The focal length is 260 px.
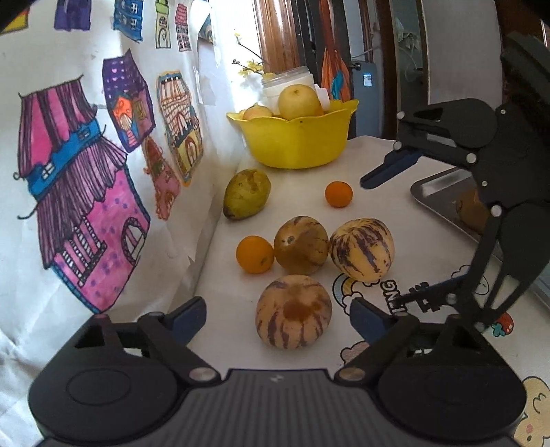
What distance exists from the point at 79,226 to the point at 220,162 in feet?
0.879

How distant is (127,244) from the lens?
12.4 cm

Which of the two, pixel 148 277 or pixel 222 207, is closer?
pixel 148 277

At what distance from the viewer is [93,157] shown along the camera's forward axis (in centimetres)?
9.7

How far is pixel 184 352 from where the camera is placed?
0.225ft

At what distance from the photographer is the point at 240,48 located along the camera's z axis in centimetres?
37.0

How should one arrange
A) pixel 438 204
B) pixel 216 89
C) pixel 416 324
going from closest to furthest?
pixel 416 324 → pixel 438 204 → pixel 216 89

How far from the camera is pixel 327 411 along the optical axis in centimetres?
4.4

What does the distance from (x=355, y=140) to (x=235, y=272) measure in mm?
425

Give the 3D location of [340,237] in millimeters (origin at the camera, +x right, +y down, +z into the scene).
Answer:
(48, -1, 191)

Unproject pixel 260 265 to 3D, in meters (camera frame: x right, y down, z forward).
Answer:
(-0.015, 0.022, 0.216)

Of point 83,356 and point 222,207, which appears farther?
point 222,207

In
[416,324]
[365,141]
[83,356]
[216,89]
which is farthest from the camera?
[365,141]

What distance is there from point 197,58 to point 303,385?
0.331 metres

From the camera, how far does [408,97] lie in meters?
1.818

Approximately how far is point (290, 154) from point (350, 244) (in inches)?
8.97

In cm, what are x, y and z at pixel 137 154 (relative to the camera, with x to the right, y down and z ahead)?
(-8.6, -5.2, 13.3)

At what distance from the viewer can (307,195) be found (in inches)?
13.15

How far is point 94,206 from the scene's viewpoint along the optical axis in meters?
0.100

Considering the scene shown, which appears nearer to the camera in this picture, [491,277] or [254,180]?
[491,277]

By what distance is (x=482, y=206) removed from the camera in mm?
205

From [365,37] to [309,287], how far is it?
2.508 metres

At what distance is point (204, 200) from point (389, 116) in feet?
7.875
